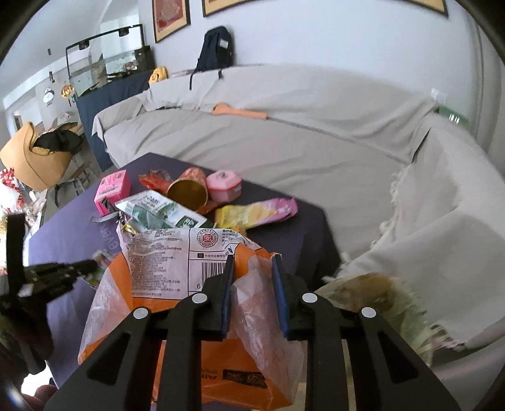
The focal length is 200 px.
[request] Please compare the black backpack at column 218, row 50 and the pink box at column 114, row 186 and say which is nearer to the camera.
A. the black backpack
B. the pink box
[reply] B. the pink box
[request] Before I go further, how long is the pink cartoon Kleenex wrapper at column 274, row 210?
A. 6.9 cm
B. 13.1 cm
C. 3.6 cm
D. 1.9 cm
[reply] B. 13.1 cm
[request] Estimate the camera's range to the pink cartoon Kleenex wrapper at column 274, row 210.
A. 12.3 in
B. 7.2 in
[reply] A. 12.3 in
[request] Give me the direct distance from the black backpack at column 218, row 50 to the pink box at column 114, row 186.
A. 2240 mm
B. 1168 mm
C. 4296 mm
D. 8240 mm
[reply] B. 1168 mm
